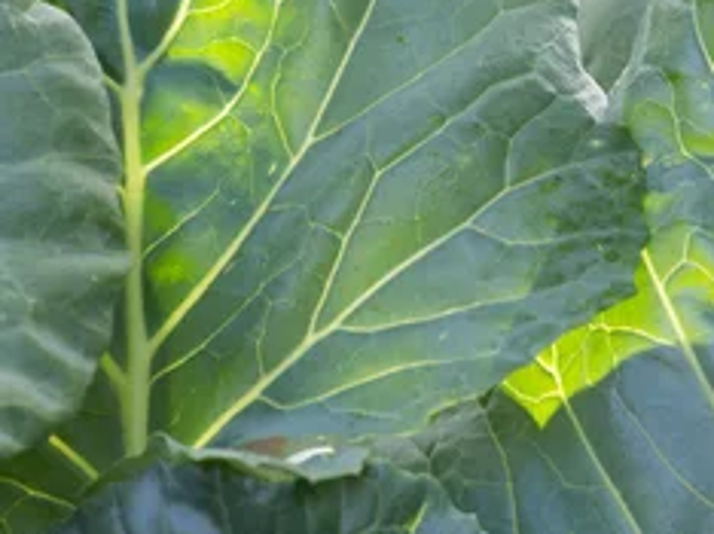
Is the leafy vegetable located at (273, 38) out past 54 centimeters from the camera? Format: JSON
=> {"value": true}
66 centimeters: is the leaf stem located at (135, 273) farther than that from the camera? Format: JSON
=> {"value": true}
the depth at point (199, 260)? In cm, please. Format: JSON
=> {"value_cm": 89.1}
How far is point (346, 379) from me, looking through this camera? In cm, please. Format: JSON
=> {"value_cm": 88.2}
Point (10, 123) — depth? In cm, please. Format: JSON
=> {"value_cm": 82.0}
